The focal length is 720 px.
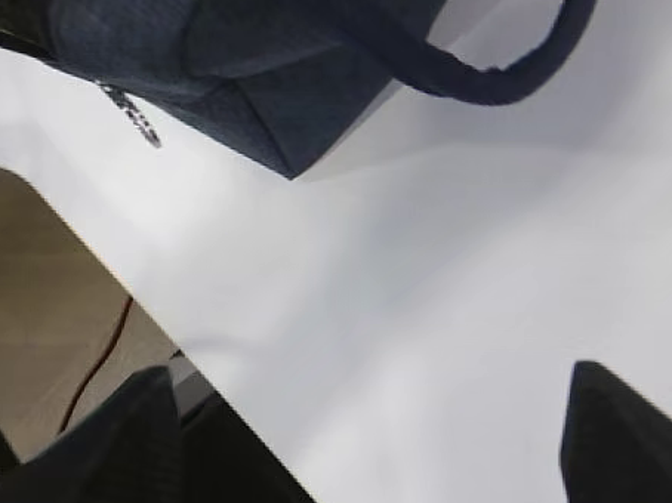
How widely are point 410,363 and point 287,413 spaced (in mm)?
70

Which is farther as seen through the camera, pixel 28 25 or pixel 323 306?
pixel 323 306

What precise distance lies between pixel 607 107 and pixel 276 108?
0.513 ft

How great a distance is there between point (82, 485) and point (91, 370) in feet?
4.302

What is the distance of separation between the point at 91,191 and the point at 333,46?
7.72 inches

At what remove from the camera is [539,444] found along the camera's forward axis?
338 mm

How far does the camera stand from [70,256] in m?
1.344

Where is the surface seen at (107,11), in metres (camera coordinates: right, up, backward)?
(-0.064, 0.067, -0.209)

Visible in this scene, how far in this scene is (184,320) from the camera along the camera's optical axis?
39.5cm

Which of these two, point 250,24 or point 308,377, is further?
point 308,377

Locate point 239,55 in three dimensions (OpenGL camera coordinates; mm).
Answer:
(-31, 64, -239)

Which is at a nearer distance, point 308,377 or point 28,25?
point 28,25

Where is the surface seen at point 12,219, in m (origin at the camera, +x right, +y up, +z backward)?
(-0.597, 0.059, -1.388)

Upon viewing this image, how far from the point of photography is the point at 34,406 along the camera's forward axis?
133.7 cm

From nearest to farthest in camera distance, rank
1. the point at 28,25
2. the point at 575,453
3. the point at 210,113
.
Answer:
the point at 575,453, the point at 28,25, the point at 210,113

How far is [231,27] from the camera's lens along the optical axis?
0.227 metres

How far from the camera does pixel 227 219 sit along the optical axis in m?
0.392

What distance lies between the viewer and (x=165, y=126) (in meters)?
0.404

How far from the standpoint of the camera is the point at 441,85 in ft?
0.747

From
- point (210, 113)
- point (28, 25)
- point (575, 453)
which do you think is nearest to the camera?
point (575, 453)

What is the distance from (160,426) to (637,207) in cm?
28.1

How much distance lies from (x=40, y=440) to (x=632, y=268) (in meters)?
1.243

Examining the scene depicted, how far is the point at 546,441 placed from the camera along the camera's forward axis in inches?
13.27
